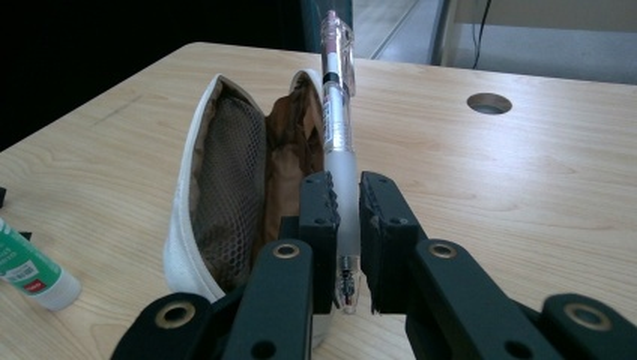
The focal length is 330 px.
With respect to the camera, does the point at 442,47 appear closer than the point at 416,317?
No

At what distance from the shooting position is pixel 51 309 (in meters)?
0.249

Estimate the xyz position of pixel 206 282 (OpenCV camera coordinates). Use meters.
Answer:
(-0.050, 0.046, 0.146)

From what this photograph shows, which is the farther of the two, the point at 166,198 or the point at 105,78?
the point at 105,78

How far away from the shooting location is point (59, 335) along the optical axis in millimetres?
234

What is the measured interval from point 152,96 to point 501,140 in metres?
0.472

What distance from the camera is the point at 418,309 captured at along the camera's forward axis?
7.1cm

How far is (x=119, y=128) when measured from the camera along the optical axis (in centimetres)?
43.4

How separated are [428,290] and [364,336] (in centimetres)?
17.1

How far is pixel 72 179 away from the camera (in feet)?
1.195

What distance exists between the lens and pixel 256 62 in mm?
545

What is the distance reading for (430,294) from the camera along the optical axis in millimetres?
63

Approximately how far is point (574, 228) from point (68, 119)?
612 millimetres

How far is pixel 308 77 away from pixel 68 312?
0.852 feet

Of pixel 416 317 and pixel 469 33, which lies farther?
pixel 469 33

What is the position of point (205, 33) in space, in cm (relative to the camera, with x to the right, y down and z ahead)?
(-39.8, -51.7, 114.9)

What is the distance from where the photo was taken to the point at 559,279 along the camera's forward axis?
0.227m
